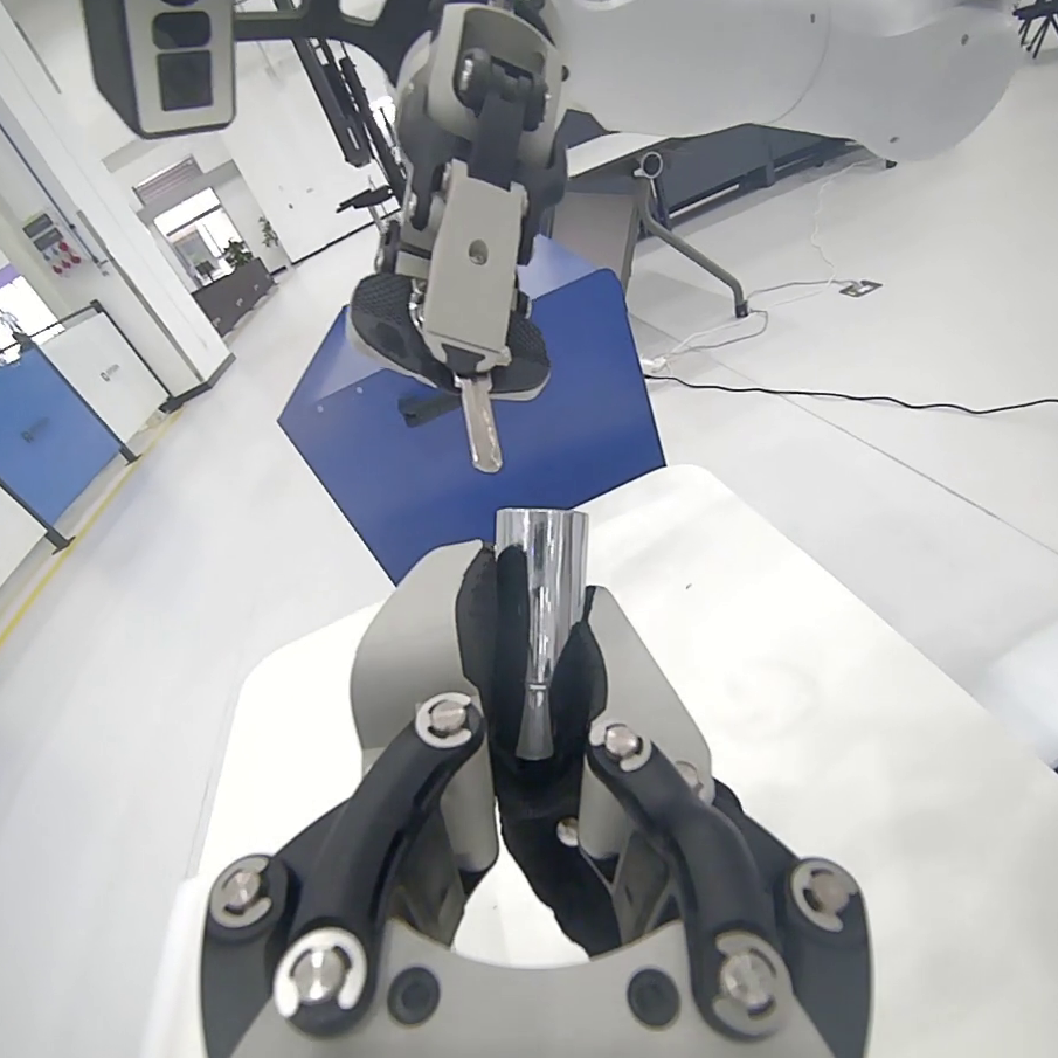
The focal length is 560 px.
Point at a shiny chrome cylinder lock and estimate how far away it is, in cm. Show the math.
Pixel: (539, 583)
Edge pixels: (532, 760), (542, 509)
Size in pixels = √((542 - 532)² + (760 - 509)²) = 251 px
True size ≈ 5.2 cm
Depth = focal length · true size / size in pixels = 560 · 5.2 / 251 = 11.6 cm
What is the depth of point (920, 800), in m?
0.313
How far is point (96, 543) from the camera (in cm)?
341.8
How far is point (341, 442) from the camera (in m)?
0.643
